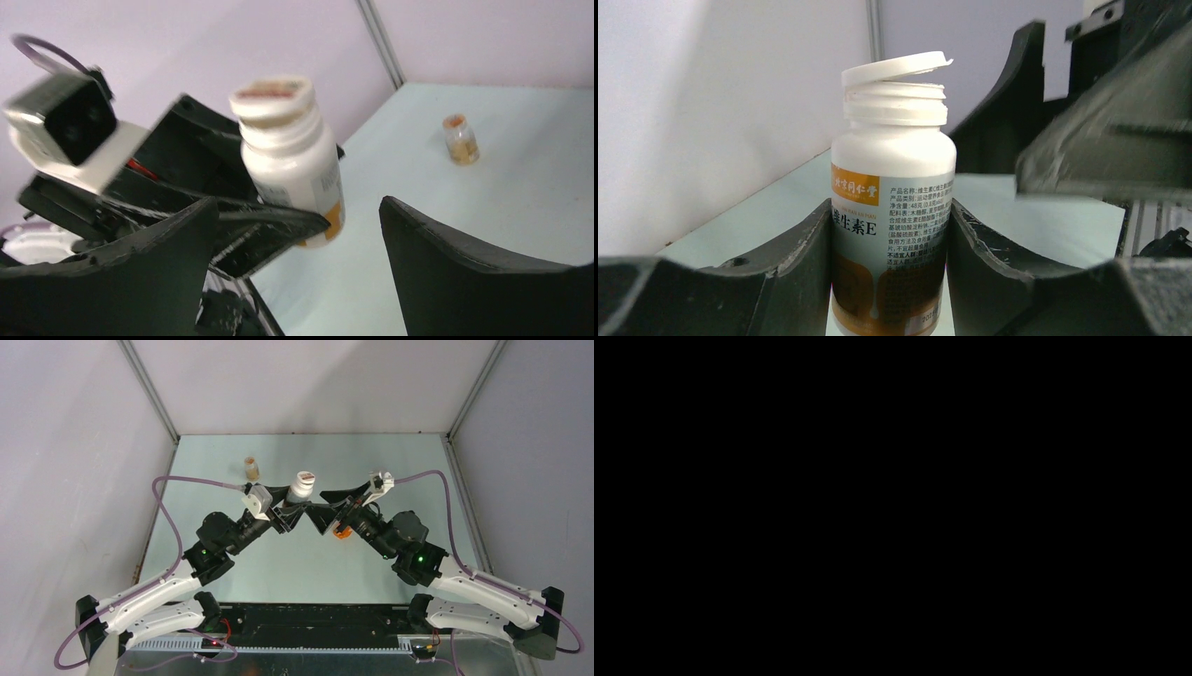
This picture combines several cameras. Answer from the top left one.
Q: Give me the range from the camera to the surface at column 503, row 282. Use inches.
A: 2.4 in.
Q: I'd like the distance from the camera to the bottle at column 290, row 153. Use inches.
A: 5.5 in.
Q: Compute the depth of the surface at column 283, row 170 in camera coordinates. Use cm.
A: 14.2 cm.
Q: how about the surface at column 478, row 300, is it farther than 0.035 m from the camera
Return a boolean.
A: True
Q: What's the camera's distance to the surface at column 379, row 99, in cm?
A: 94.0 cm.
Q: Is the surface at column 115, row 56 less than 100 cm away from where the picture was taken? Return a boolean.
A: True
